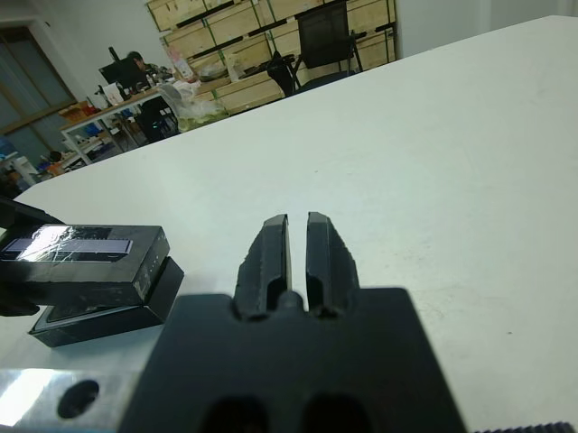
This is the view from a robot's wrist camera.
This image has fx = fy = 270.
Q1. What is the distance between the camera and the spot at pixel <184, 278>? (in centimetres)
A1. Somewhere near 22.6 cm.

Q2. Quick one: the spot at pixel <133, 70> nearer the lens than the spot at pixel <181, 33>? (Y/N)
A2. N

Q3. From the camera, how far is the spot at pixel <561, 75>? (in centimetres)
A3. 30.9 cm from the camera.

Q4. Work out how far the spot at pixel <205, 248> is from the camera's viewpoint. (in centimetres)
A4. Around 25.2 cm.

